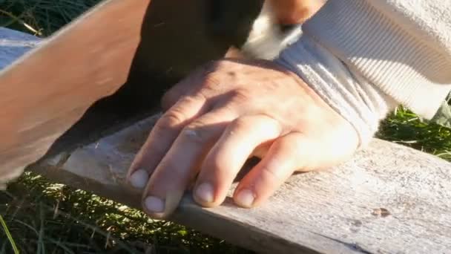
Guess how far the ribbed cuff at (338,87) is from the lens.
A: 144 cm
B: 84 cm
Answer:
B
